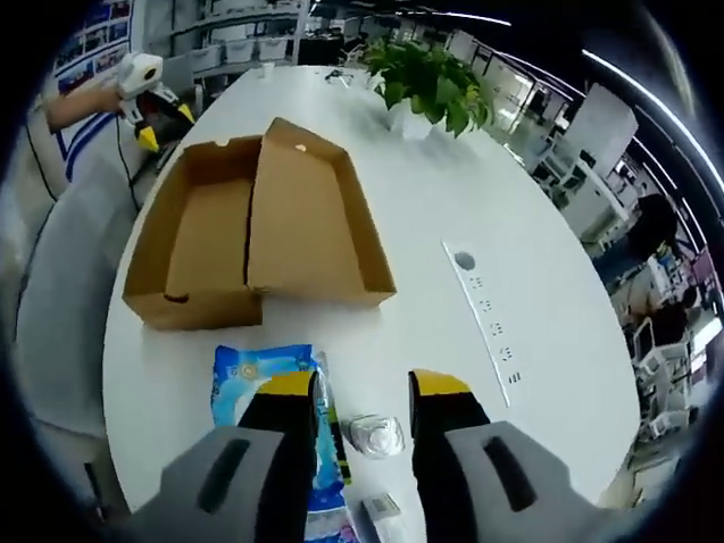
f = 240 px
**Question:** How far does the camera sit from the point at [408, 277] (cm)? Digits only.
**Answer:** 34.0

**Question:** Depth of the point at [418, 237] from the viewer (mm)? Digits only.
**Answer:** 389

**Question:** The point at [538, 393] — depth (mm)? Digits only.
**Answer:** 265

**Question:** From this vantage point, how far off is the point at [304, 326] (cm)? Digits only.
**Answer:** 27.4

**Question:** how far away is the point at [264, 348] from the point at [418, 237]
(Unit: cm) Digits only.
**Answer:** 28.8

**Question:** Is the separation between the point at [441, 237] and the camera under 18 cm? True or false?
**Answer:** false

